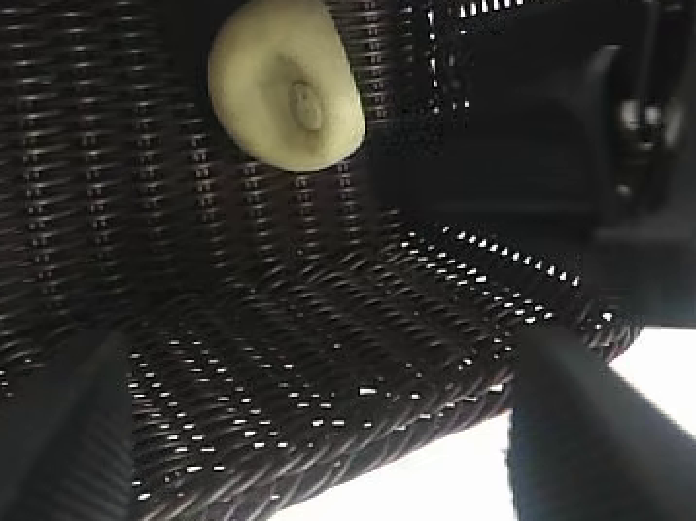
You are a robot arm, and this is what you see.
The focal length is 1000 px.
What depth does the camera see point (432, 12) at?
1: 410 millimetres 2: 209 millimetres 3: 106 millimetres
1
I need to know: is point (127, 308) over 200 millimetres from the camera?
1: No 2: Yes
2
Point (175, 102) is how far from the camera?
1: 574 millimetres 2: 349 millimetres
2
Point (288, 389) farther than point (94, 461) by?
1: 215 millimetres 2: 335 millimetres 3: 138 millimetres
1
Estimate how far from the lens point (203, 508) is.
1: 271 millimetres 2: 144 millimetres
1
